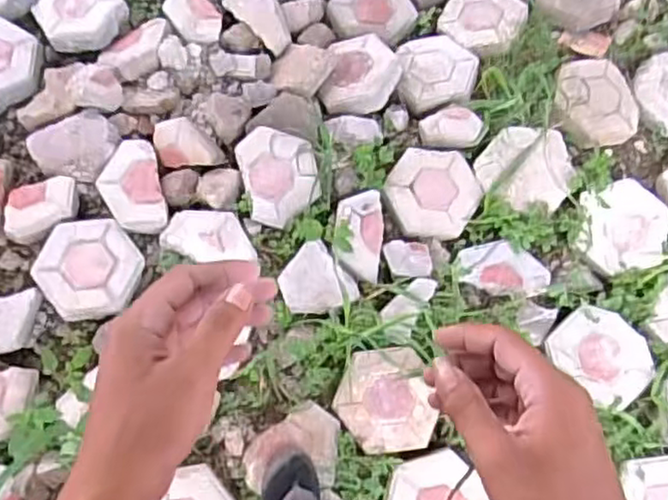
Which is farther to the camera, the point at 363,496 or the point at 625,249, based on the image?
the point at 625,249

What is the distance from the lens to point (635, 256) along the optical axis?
1.439 meters

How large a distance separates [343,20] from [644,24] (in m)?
0.707

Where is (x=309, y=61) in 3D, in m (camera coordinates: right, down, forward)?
(-0.056, -0.435, 1.576)

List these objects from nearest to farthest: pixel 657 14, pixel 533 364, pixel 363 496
pixel 533 364 → pixel 363 496 → pixel 657 14

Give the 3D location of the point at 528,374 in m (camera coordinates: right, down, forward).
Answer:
(0.105, 0.067, 0.367)

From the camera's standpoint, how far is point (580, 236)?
1.429 metres

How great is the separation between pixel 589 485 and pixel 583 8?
1540 millimetres

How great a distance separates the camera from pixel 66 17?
159.8 centimetres

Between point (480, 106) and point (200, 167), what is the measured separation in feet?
2.073

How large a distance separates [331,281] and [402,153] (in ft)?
1.136

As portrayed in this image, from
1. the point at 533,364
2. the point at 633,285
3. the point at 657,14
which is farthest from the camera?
the point at 657,14

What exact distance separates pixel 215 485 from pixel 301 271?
444 mm

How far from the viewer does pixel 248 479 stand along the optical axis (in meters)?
1.309

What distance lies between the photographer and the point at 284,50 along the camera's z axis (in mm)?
1604

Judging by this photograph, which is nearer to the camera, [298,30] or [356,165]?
[356,165]

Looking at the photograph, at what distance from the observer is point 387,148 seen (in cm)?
151.6

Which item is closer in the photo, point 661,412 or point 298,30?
point 661,412

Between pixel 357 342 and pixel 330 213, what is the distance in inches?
11.16

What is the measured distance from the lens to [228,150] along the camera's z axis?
1.521 metres

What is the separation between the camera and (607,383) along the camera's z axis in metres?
1.370

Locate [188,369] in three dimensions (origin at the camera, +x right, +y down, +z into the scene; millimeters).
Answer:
(-70, 58, 331)

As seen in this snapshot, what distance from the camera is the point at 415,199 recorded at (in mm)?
1480
